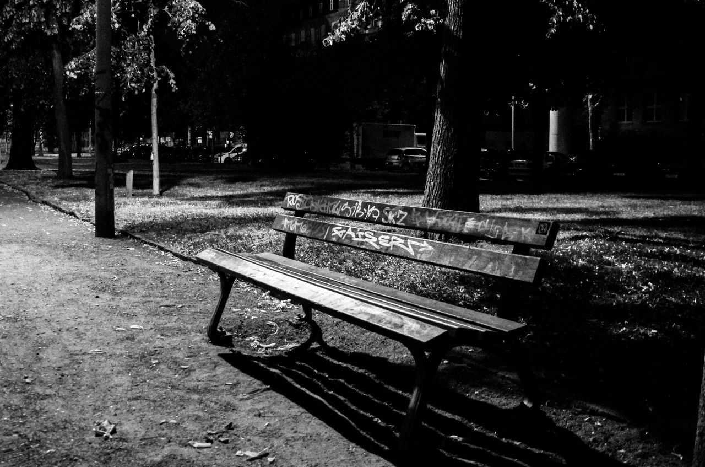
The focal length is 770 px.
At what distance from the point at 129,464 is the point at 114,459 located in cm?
10

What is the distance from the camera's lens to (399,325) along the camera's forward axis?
362 centimetres

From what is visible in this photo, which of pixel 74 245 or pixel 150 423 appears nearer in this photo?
pixel 150 423

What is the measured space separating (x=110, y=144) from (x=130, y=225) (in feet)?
6.29

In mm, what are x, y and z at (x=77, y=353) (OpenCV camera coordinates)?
(-1816, 792, 5113)

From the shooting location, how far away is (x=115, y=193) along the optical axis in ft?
68.4

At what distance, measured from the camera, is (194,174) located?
113ft

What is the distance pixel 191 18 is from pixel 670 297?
1629cm

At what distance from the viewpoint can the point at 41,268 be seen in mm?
8359

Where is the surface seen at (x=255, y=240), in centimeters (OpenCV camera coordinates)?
(-129, 10, 1032)

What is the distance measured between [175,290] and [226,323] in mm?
1510

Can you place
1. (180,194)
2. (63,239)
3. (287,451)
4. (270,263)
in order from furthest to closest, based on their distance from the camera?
(180,194)
(63,239)
(270,263)
(287,451)

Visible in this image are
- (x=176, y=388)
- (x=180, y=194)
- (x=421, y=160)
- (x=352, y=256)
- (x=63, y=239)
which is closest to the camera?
(x=176, y=388)

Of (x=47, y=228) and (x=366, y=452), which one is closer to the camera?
(x=366, y=452)

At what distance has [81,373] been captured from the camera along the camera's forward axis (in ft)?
15.4

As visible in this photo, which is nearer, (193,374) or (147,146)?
(193,374)

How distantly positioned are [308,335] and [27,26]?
68.5 ft

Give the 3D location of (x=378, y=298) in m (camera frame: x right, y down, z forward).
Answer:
(0.15, 0.37, 4.40)

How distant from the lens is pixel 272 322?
19.8 feet

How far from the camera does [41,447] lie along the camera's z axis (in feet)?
11.7

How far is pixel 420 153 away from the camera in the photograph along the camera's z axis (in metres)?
45.5

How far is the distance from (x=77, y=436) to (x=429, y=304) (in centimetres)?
191

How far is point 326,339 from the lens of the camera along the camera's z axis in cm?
558
